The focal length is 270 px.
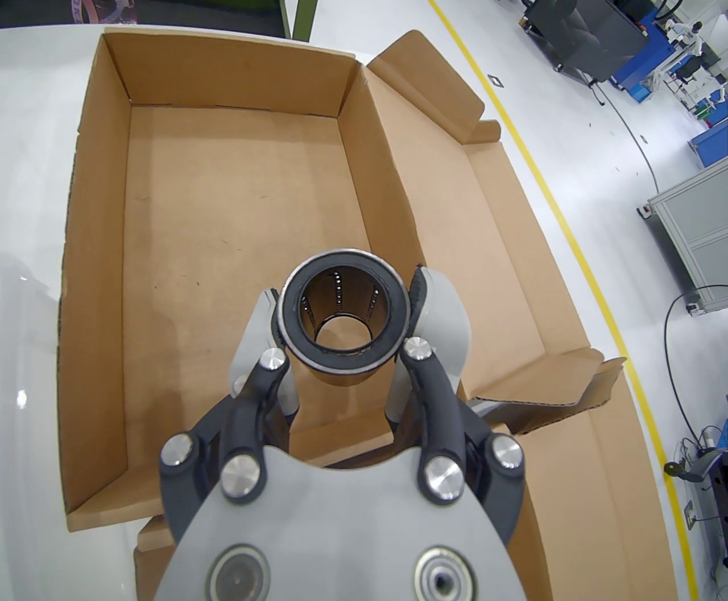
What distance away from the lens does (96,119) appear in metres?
0.174

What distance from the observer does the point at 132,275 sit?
7.67 inches

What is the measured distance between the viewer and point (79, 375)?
5.03 inches

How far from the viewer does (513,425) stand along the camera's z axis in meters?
0.175

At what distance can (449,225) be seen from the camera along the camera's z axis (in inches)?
9.48

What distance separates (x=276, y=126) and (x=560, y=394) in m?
0.335

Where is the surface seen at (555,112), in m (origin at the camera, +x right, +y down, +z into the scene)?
(1.573, -1.377, 2.004)

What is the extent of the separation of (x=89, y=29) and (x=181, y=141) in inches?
7.63

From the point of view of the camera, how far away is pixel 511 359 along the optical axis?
0.765 ft

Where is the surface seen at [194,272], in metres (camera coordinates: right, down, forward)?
(-0.124, -0.012, 0.209)

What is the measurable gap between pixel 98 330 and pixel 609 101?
426.1cm

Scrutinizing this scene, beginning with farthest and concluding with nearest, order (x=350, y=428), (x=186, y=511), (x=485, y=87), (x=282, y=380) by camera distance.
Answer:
(x=485, y=87) > (x=350, y=428) > (x=282, y=380) > (x=186, y=511)

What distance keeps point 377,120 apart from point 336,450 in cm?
25.3

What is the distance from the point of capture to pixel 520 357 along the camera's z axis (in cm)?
25.2

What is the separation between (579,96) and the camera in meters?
2.329

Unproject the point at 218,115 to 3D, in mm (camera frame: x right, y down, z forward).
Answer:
(-134, -170, 260)

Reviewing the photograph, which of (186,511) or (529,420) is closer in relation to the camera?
(186,511)

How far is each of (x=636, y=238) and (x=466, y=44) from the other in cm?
187.6

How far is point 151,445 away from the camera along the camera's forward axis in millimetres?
167

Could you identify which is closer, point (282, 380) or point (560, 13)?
point (282, 380)

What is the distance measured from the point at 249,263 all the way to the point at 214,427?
0.166 meters

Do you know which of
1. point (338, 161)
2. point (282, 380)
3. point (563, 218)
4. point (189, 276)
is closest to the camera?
point (282, 380)
